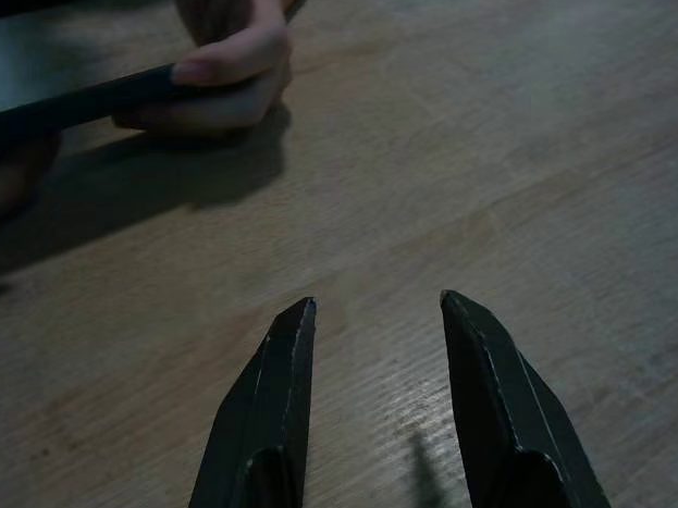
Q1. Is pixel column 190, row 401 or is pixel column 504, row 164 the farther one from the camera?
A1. Pixel column 504, row 164

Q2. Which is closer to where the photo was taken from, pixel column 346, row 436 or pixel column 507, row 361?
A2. Pixel column 507, row 361

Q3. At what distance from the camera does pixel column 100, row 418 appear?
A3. About 0.155 m

